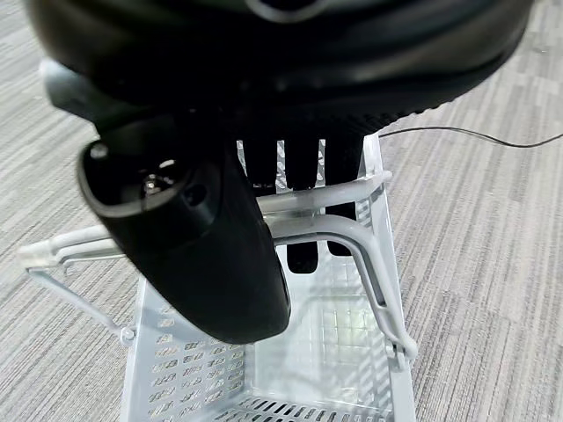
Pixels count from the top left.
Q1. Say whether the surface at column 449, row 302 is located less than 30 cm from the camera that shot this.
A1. Nope

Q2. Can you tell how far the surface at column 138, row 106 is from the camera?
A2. Approximately 5.8 cm

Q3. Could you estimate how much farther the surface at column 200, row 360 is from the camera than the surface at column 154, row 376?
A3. Approximately 5.6 cm

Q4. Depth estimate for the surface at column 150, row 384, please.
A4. Approximately 26.1 cm

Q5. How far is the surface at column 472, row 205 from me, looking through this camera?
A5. Approximately 71.2 cm

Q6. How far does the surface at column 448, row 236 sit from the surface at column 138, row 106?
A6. Approximately 75.6 cm

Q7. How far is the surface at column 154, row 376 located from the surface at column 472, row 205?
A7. Approximately 80.5 cm

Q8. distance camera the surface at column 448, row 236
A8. Approximately 66.3 cm

